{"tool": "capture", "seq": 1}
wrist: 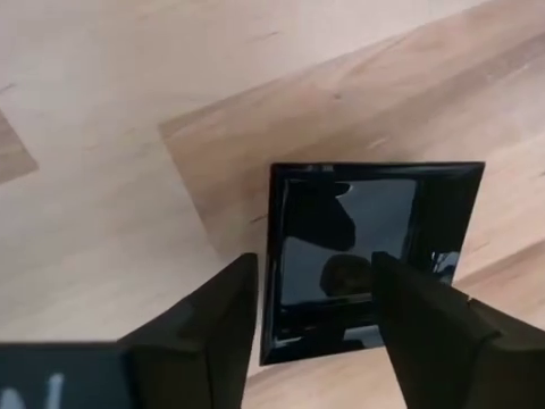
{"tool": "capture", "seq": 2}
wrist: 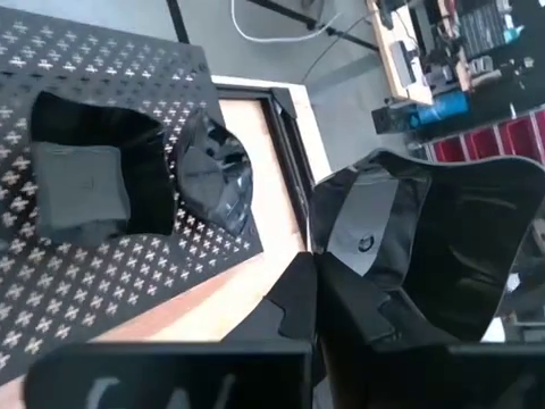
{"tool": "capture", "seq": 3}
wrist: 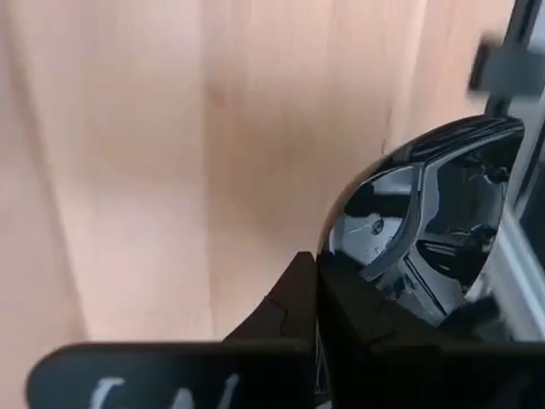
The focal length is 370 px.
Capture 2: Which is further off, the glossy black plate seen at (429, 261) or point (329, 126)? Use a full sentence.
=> Of the glossy black plate seen at (429, 261) and point (329, 126), the more remote from the camera is point (329, 126).
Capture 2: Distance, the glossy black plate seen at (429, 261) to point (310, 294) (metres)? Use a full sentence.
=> The actual distance between the glossy black plate seen at (429, 261) and point (310, 294) is close to 0.078 m.
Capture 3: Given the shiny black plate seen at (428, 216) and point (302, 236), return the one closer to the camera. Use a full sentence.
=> Between the shiny black plate seen at (428, 216) and point (302, 236), the lens is nearest to the shiny black plate seen at (428, 216).
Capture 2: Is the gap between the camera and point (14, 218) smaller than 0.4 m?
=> Yes.
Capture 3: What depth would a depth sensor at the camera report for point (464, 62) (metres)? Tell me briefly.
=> Point (464, 62) has a depth from the camera of 0.165 m.
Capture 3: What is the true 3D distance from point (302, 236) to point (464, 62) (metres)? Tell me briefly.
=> distance from point (302, 236) to point (464, 62) is roughly 0.109 m
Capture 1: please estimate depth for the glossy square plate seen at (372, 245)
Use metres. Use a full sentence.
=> The camera sees the glossy square plate seen at (372, 245) at a depth of 0.101 m.
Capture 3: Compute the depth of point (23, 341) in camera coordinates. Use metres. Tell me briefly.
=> The distance between the lens and point (23, 341) is 0.120 m.
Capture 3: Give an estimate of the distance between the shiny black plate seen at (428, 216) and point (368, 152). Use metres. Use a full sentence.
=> distance from the shiny black plate seen at (428, 216) to point (368, 152) is roughly 0.057 m
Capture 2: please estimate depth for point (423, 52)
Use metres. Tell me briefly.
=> Point (423, 52) appears at a camera distance of 2.075 m.
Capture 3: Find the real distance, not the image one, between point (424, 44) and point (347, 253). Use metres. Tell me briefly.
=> Point (424, 44) and point (347, 253) sit about 0.099 m from each other.
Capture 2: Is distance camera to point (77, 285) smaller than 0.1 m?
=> No.
